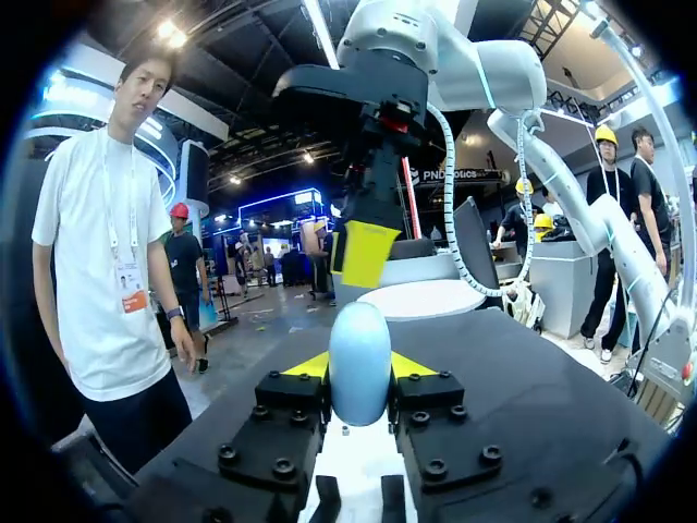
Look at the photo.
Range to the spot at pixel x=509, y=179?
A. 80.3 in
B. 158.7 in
B. 158.7 in
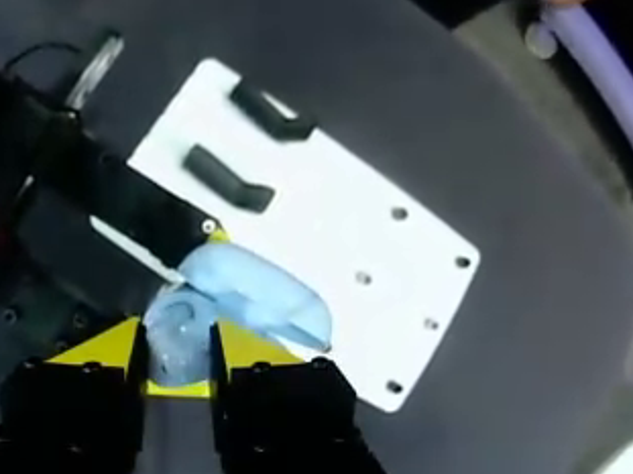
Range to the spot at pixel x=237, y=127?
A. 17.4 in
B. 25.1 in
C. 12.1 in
C. 12.1 in
